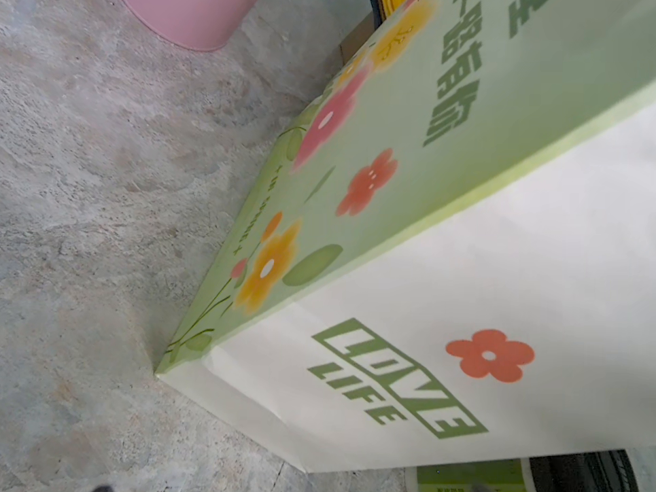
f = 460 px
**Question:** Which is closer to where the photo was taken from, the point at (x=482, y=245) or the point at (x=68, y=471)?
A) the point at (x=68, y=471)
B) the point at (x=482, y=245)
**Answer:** B) the point at (x=482, y=245)

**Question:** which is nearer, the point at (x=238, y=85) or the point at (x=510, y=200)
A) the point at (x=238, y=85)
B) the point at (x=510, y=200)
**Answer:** B) the point at (x=510, y=200)

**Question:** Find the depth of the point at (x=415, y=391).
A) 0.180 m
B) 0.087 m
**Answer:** A) 0.180 m

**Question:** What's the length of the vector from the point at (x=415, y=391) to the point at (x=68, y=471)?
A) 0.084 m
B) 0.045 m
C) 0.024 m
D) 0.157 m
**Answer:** D) 0.157 m

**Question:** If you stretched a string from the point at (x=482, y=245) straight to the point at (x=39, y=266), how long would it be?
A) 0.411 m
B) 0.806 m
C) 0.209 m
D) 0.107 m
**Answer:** C) 0.209 m

